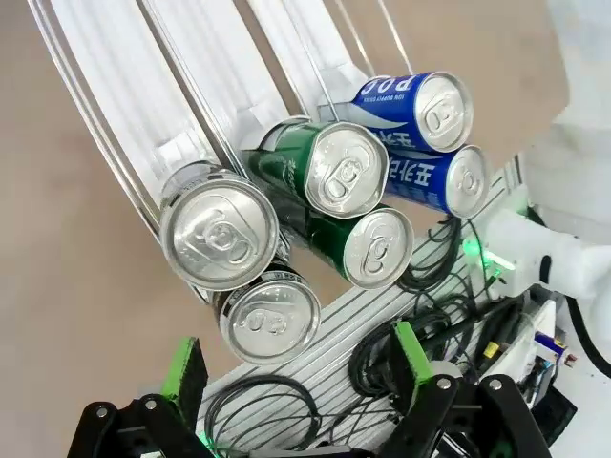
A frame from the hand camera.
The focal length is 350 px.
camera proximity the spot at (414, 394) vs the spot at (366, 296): spot at (414, 394)
